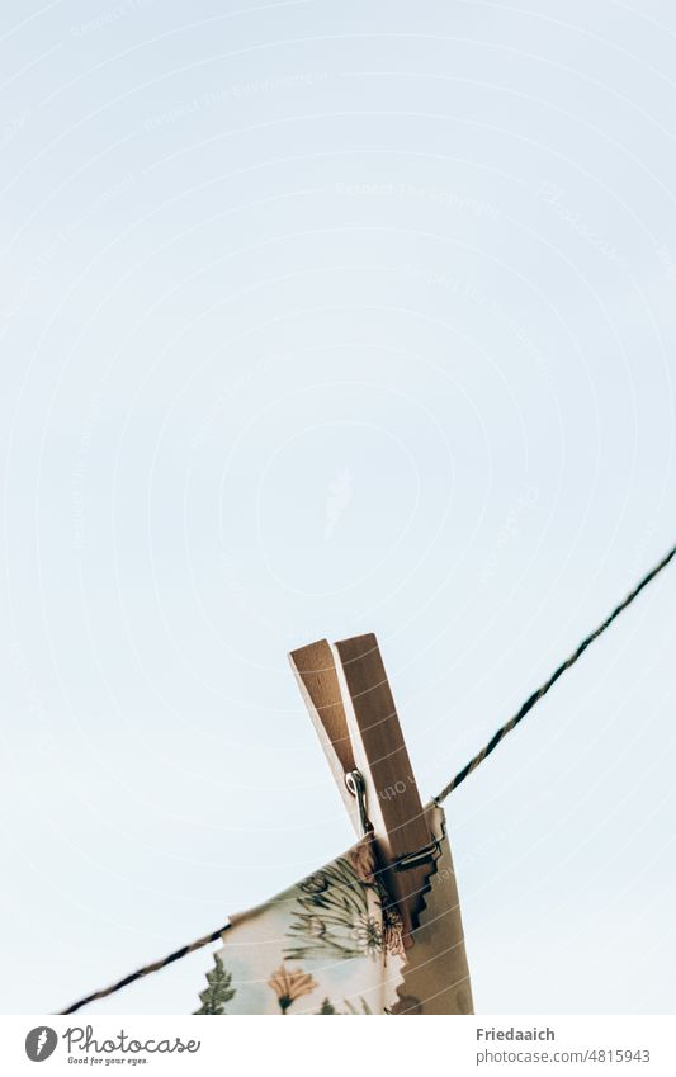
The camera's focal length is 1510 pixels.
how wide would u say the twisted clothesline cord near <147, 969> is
Best guess: 0.2 cm.
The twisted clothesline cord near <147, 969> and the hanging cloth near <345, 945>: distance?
Close to 4.7 cm.
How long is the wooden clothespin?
It comes to about 6.6 cm.
